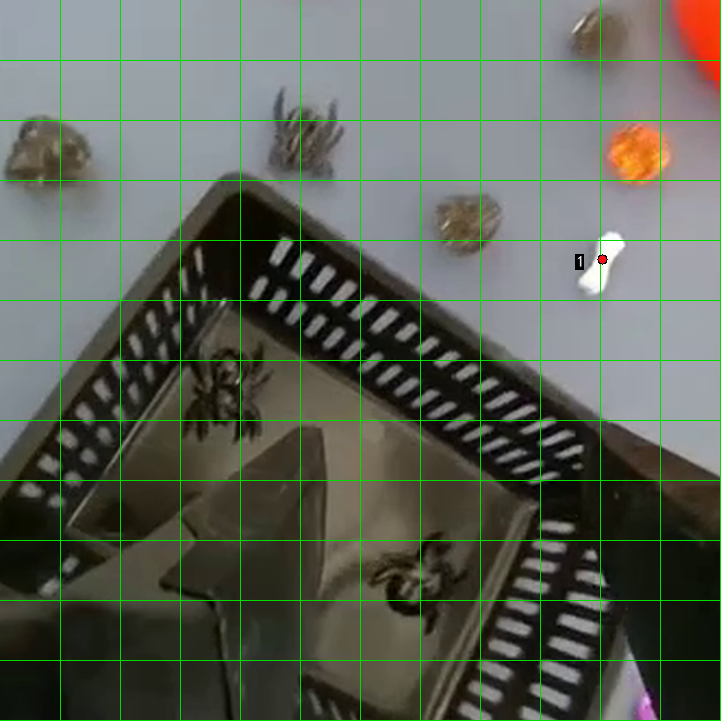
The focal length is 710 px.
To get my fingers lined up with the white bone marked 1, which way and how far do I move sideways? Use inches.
3.0 inches to the right.
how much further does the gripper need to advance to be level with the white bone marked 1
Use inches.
6.9 inches.
